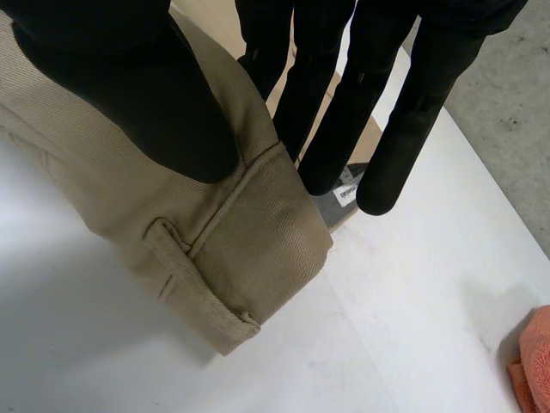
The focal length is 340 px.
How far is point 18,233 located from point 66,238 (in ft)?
0.061

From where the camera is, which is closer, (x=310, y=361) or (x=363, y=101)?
(x=363, y=101)

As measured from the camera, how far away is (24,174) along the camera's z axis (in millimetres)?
161

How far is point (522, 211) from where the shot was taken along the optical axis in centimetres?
61.1

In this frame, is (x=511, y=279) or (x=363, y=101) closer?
(x=363, y=101)

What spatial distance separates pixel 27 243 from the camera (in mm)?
148

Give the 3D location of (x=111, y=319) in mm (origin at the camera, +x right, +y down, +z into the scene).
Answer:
(-73, 53, 154)

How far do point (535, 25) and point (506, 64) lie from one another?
6.4cm

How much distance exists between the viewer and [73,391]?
0.134 metres

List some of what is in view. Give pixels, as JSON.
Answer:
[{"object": "waistband", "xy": [231, 240]}]

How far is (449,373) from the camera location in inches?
10.92

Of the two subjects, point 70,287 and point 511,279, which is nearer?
point 70,287

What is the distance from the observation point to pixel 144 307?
0.165 meters

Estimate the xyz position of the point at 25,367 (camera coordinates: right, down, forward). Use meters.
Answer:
(-0.095, 0.063, 0.129)

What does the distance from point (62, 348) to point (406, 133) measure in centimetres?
15.9

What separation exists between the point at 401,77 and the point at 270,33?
0.533m

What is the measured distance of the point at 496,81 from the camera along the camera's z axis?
1.965ft

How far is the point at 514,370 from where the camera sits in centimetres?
31.8
